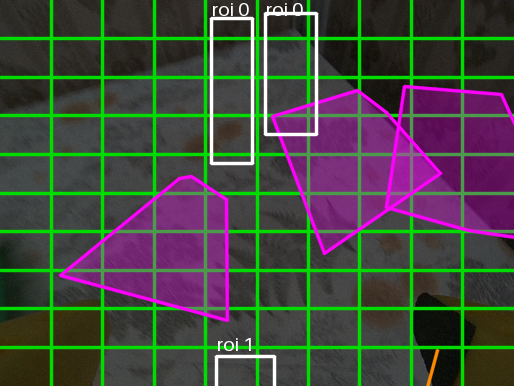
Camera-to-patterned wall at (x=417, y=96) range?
363 millimeters
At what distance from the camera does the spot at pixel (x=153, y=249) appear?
289 millimeters
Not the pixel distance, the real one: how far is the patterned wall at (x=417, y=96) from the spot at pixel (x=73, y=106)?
429 millimeters
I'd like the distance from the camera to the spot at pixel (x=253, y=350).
239 millimeters
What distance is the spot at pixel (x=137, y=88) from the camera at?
420 millimeters
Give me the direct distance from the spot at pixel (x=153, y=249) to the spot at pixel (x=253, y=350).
126 millimeters
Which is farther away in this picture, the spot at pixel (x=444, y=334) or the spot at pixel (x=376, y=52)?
the spot at pixel (x=376, y=52)
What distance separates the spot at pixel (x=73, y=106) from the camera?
403 millimeters
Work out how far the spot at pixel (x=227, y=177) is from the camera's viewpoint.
332 millimeters
